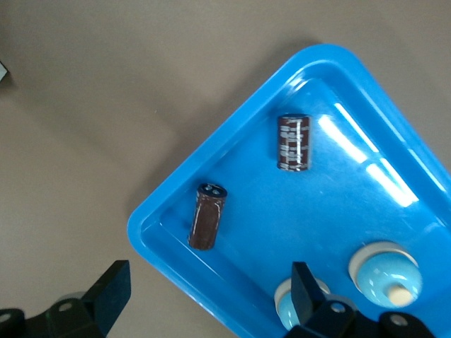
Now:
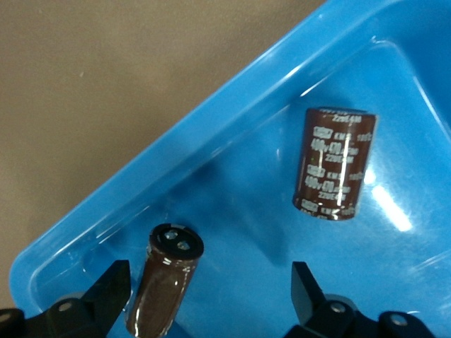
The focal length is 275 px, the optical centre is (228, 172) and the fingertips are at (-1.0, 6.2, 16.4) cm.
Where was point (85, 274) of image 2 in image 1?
[161, 226]
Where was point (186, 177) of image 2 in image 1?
[221, 158]
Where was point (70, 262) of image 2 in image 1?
[153, 220]
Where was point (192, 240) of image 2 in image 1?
[220, 190]
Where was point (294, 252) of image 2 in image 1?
[279, 190]
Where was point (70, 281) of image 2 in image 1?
[155, 230]
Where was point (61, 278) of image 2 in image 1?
[150, 228]
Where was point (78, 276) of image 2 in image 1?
[158, 228]
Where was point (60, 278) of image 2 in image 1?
[149, 228]
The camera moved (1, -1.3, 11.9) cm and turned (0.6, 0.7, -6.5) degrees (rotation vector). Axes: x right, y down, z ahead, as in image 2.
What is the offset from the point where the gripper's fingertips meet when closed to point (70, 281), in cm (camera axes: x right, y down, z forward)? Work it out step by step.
Match in image 1: (155, 230)
Lens distortion: small
Without the rotation = (155, 230) rotated by (-0.6, -0.7, 6.5) degrees = (145, 224)
Disparity in x = 145 - 70 = 75 px
Pixels from centre = 145 - 228 = -83 px
Depth = (focal length · move right - pixels from centre · move ahead) / disparity = (275 · 1 - (-83) · 11.9) / 75 = (275 - (-987.7)) / 75 = 1262.7 / 75 = 16.8 cm
Right of the camera = (x - centre x) · depth / focal length = (70 - 228) · 16.8 / 275 = -9.7 cm
Down from the camera = (y - centre y) · depth / focal length = (281 - 172) · 16.8 / 275 = 6.7 cm
From the fingertips = (right, down, depth) - fingertips = (-9.7, 6.7, 16.8) - (-1.0, 6.2, 16.4) = (-8.7, 0.5, 0.4) cm
Would closing now pinch that exact spot? no
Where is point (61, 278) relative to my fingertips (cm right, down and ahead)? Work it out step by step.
Match in image 1: (150, 228)
Lens distortion: small
Without the rotation = (150, 228) rotated by (-0.6, -0.7, 6.5) degrees = (140, 222)
Disparity in x = 140 - 61 = 79 px
Pixels from centre = 140 - 228 = -88 px
Depth = (focal length · move right - pixels from centre · move ahead) / disparity = (275 · 1 - (-88) · 11.9) / 79 = (275 - (-1047.2)) / 79 = 1322.2 / 79 = 16.7 cm
Right of the camera = (x - centre x) · depth / focal length = (61 - 228) · 16.7 / 275 = -10.1 cm
Down from the camera = (y - centre y) · depth / focal length = (278 - 172) · 16.7 / 275 = 6.4 cm
From the fingertips = (right, down, depth) - fingertips = (-10.1, 6.4, 16.7) - (-1.0, 6.2, 16.4) = (-9.1, 0.2, 0.3) cm
Would closing now pinch that exact spot? no
